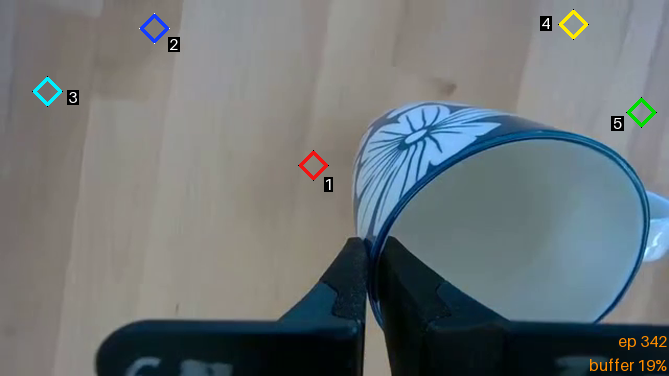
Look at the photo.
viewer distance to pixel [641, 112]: 10.0 inches
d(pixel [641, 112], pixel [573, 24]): 3.4 inches
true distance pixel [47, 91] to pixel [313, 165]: 7.0 inches
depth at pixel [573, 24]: 9.6 inches
